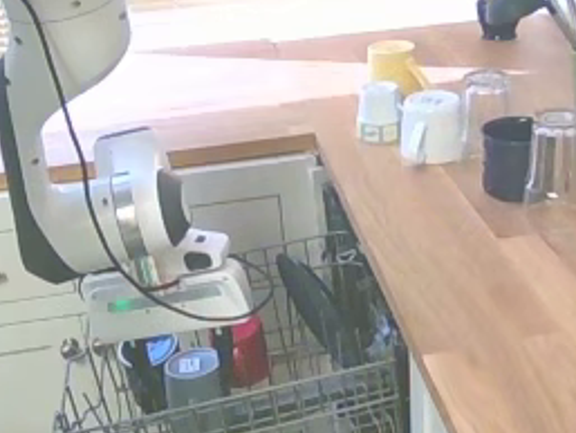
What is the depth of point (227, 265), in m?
1.049
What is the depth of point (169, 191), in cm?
93.0
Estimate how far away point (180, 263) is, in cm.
102.6
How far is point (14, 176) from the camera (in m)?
0.865
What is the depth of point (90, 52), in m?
0.793
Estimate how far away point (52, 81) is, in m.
0.804
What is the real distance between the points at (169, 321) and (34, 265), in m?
0.211
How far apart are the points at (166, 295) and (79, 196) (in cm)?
19.7
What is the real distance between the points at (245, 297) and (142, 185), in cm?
21.0
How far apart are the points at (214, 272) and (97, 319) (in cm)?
16.3
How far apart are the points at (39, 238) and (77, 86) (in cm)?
18.3
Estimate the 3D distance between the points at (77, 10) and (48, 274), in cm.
29.4
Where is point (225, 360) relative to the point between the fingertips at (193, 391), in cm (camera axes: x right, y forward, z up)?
4.4, -2.8, 4.6
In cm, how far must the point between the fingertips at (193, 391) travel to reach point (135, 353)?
8.9
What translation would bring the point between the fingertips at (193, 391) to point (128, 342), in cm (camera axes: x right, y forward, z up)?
-7.5, -2.7, 6.8
